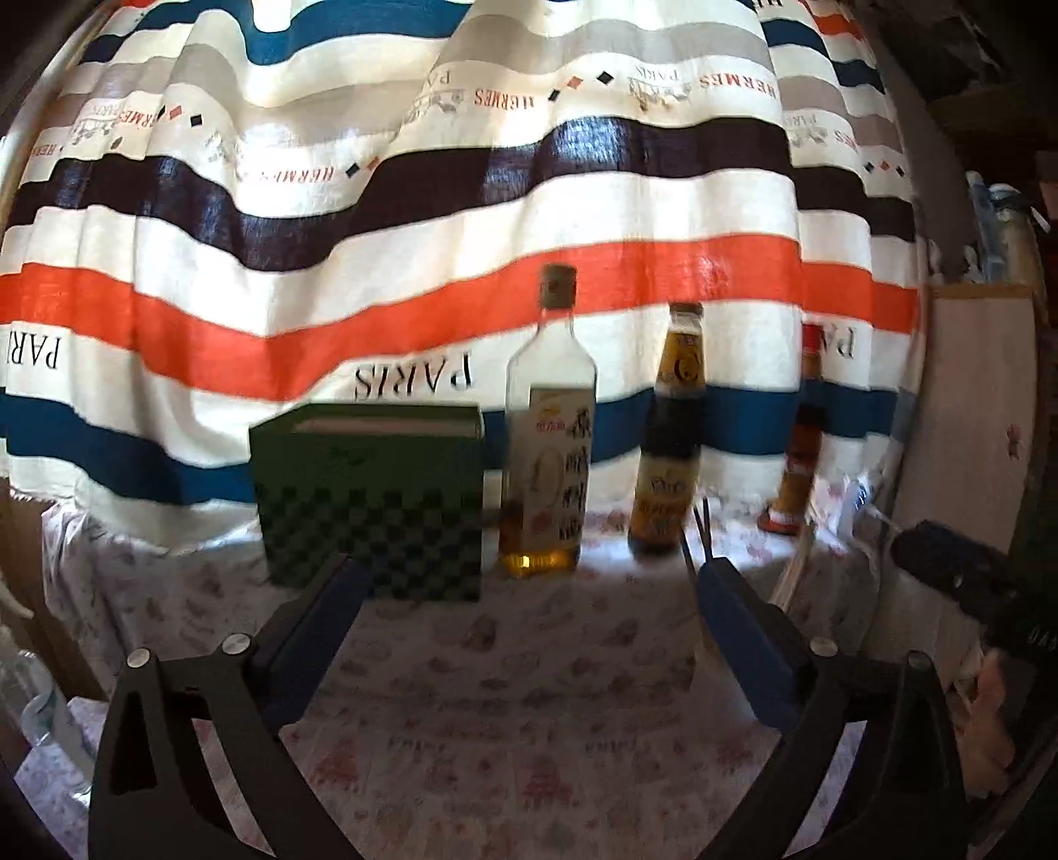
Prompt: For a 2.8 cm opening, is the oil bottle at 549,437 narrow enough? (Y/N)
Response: N

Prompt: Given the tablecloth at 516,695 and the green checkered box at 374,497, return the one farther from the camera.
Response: tablecloth

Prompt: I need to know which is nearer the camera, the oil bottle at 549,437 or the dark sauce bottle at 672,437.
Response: oil bottle

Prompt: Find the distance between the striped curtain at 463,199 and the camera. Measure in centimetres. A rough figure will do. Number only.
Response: 30

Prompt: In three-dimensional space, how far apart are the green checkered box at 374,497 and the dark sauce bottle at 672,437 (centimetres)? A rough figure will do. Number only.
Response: 26

